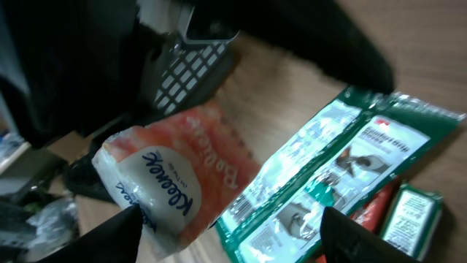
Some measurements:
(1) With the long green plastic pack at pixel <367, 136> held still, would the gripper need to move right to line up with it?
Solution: Yes
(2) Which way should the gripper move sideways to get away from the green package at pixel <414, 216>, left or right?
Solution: Left
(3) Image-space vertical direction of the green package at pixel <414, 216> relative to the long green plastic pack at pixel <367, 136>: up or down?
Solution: Down
